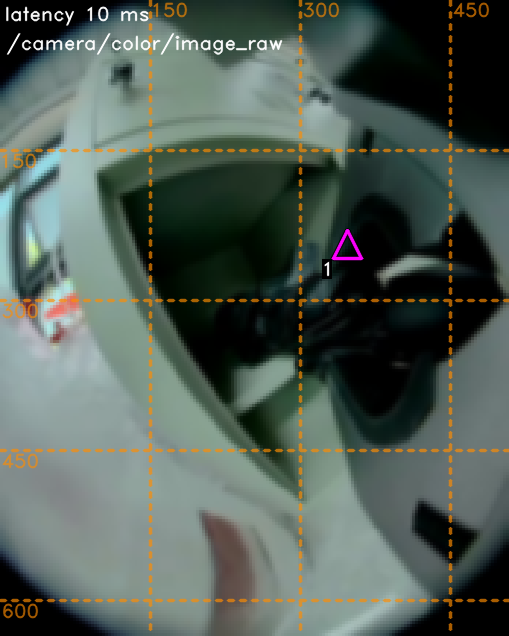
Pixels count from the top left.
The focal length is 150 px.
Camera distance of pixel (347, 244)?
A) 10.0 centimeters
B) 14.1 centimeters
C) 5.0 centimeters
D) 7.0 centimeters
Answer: D
